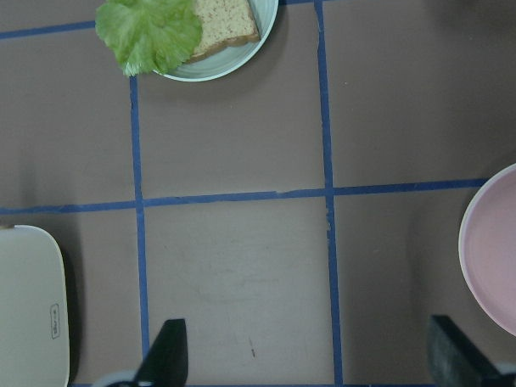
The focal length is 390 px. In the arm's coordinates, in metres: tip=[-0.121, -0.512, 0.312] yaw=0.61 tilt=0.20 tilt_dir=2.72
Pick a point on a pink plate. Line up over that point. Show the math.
Pink plate: at (501, 240)
Spot straight below the gripper: (315, 247)
Error right in the picture ≈ 0.212 m
Error up in the picture ≈ 0.005 m
Picture right, in the arm's axes = (cos(yaw), sin(yaw)) = (cos(0.61), sin(0.61)) = (0.820, 0.573)
Picture up, in the arm's axes = (-sin(yaw), cos(yaw)) = (-0.573, 0.820)
Move = error right · picture right + error up · picture up = 0.212 · (0.820, 0.573) + 0.005 · (-0.573, 0.820) = (0.171, 0.126) m
Target = tip + move = (-0.121, -0.512) + (0.171, 0.126) = (0.050, -0.386) m
Length of the move = √(0.171² + 0.126²) = 0.212 m
Lined up before moving (within 0.02 m)? 0.212 ≥ 0.02, so no
